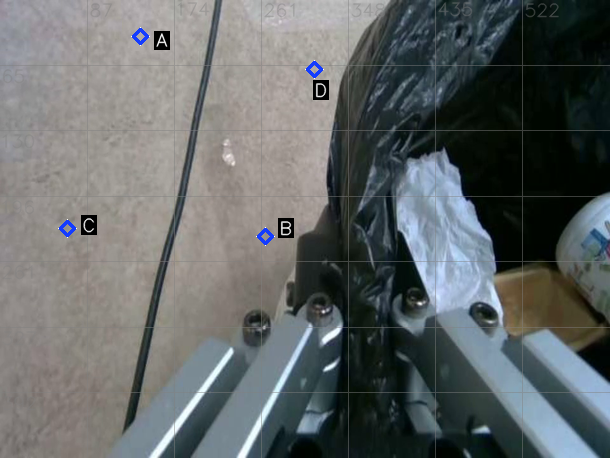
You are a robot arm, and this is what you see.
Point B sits 38.1 cm from the camera.
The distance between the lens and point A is 40.8 cm.
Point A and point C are 21.1 cm apart.
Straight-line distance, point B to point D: 21.8 cm.
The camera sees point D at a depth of 47.0 cm.
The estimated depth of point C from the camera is 32.8 cm.
